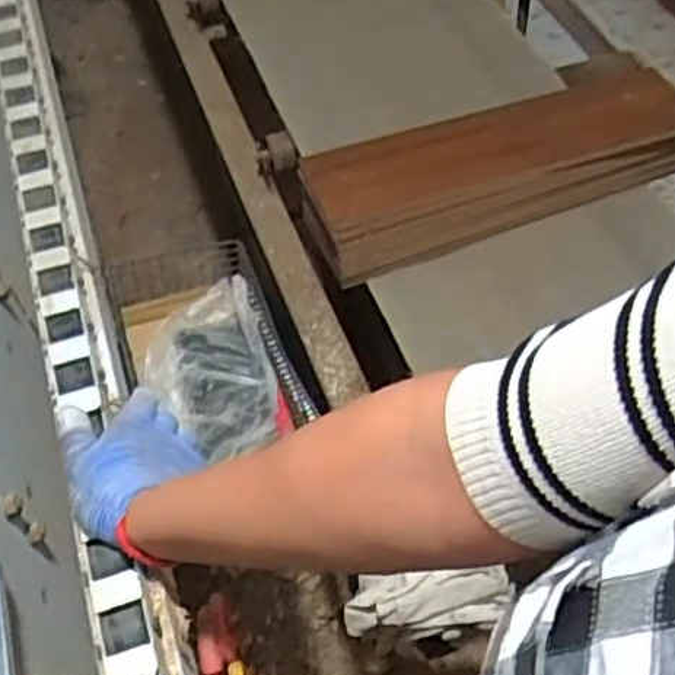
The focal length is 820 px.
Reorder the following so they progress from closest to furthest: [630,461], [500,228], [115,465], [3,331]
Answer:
[630,461] < [115,465] < [3,331] < [500,228]

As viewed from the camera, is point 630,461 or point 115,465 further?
point 115,465

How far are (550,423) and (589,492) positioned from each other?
0.099 feet

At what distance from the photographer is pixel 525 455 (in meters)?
0.319

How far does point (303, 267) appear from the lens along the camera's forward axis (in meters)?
1.087

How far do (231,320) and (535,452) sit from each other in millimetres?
570

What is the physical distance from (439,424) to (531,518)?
0.200 ft

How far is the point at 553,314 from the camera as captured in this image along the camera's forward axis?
108.0cm

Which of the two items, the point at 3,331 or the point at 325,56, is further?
the point at 325,56

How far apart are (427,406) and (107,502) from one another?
0.804 feet

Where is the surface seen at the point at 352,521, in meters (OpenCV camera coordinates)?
(0.007, 0.091, 0.398)

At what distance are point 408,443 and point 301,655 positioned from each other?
3.688 ft

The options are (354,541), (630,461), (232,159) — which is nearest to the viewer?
(630,461)

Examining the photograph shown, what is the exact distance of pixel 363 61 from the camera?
4.583ft

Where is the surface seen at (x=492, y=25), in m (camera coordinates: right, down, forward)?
(0.254, -0.511, 1.356)

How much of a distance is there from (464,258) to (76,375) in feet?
1.789

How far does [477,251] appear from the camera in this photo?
1019 millimetres

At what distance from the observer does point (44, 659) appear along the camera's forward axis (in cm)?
60.6

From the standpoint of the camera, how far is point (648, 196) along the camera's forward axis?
1.087 meters

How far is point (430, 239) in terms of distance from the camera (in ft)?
3.197

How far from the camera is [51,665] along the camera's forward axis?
0.605 metres

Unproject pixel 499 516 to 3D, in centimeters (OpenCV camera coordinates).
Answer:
(6.9, 7.6, 34.1)

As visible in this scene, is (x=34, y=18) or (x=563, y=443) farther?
(x=34, y=18)
